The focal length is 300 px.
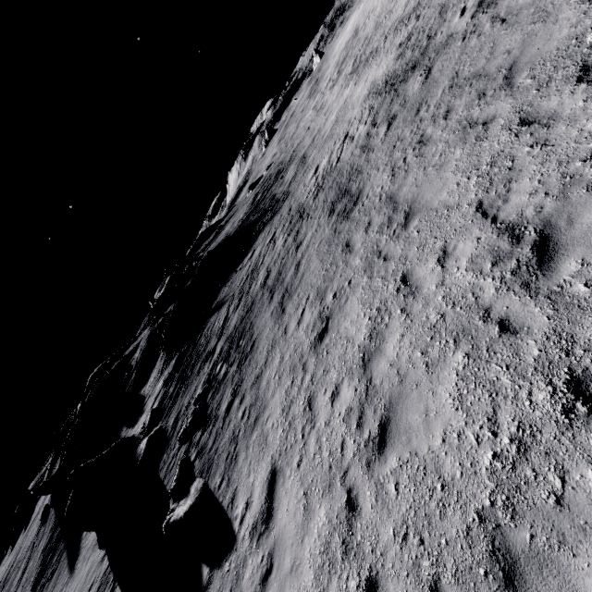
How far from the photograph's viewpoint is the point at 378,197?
10633mm

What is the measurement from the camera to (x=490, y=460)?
13.0ft

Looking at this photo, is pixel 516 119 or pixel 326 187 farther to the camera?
pixel 326 187

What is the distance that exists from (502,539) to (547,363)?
87.7 inches

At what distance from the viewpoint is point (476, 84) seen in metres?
8.66

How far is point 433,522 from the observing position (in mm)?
4184

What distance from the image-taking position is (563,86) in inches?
233

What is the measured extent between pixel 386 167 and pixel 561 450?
10.3m

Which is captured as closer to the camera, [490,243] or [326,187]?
[490,243]

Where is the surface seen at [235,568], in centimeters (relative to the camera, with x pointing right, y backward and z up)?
(-152, -743, -683)

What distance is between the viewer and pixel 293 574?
5824 mm

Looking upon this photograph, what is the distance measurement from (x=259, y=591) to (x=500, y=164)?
417 inches

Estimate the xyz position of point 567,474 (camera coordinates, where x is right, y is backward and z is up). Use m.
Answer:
(3.02, -3.30, -1.98)

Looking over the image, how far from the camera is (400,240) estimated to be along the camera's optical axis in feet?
26.8

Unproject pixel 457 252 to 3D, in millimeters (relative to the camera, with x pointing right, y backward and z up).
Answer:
(3393, -6223, 904)

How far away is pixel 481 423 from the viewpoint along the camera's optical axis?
428cm

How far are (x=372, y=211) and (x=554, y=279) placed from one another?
6.85 meters

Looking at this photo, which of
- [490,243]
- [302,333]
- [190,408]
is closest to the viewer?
[490,243]

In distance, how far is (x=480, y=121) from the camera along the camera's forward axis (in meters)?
7.68

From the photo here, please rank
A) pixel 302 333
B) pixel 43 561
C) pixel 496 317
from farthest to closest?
1. pixel 43 561
2. pixel 302 333
3. pixel 496 317

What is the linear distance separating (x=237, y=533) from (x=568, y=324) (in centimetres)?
902

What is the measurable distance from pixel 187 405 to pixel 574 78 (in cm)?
1959
